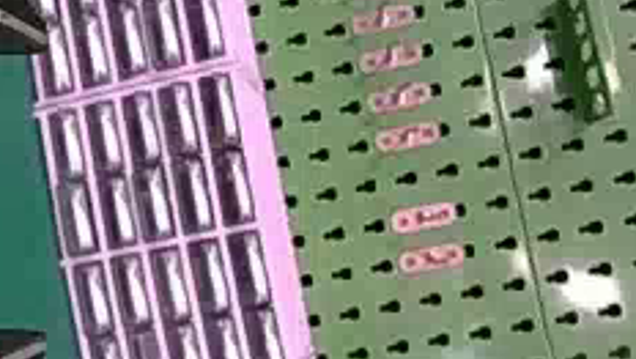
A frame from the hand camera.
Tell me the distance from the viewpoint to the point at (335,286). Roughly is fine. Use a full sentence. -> Measured from the camera, the point at (335,286) is 73 centimetres away.
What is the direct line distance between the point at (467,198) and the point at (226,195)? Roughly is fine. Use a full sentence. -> Measured point to point, the point at (467,198) and the point at (226,195) are 30 centimetres apart.
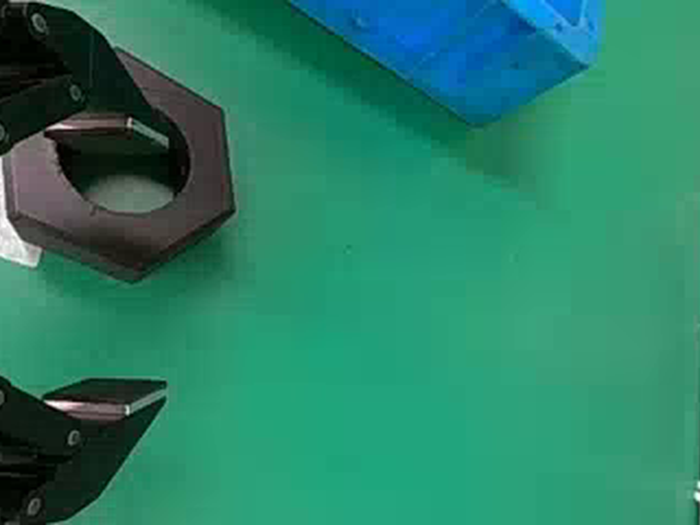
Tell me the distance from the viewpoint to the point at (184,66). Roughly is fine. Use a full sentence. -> Measured from the camera, the point at (184,66) is 27 centimetres away.
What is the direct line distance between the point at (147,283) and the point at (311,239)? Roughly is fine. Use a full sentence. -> Measured point to point, the point at (147,283) and the point at (311,239) are 10 centimetres apart.
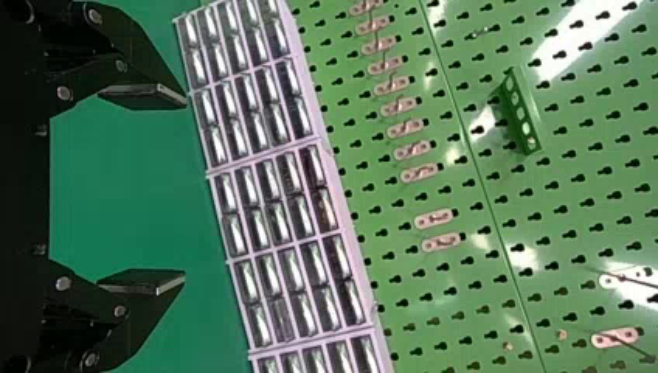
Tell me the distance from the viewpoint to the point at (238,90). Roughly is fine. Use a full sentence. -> Measured from the camera, the point at (238,90) is 63 centimetres away.
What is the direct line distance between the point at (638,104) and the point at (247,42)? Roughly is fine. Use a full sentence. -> Measured point to point, the point at (638,104) and the point at (247,42) are 76 centimetres apart.
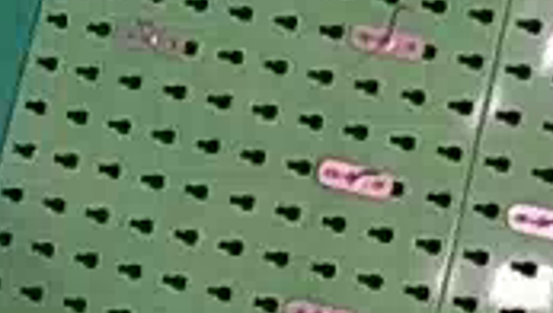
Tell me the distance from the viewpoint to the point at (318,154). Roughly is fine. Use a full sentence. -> Measured from the camera, the point at (318,154) is 74 centimetres away.
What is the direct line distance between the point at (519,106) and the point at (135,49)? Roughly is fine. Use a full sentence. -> Measured point to point, the point at (519,106) and the point at (135,49) are 41 centimetres apart.
